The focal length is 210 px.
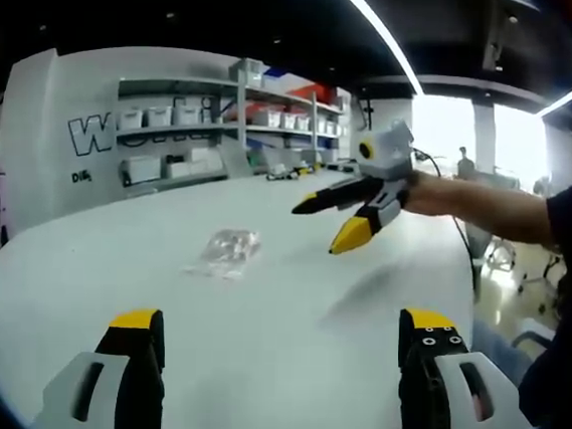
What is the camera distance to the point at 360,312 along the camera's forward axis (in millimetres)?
208

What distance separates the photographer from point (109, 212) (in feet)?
2.091

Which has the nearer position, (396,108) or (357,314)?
(357,314)

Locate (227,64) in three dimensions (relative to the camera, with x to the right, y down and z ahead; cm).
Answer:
(-88.5, -233.0, 262.6)

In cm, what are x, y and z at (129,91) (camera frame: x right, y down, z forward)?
(-178.4, -143.5, 164.7)

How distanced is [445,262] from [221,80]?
2.735 meters

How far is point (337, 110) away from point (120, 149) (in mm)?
3898

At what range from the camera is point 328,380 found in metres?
0.131

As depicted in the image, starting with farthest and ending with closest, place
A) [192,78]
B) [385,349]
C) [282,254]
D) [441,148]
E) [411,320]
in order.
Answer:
[441,148] > [192,78] > [282,254] > [385,349] > [411,320]

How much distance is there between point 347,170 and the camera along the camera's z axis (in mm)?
1586

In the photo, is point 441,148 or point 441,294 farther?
point 441,148

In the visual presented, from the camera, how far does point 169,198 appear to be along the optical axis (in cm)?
82.4

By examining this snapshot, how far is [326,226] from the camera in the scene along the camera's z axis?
1.553ft

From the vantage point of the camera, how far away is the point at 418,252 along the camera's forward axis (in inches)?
13.01

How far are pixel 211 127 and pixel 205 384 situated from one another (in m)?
2.481

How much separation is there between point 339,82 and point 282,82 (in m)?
1.581

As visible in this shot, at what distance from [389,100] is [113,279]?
19.453ft

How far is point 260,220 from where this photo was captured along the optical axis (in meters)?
0.524

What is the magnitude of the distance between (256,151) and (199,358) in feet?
9.141

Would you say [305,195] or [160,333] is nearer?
[160,333]

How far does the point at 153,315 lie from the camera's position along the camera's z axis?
0.085 meters

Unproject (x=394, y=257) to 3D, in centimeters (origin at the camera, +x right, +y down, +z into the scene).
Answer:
(18.3, 7.1, 32.2)

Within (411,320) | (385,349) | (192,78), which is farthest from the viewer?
(192,78)
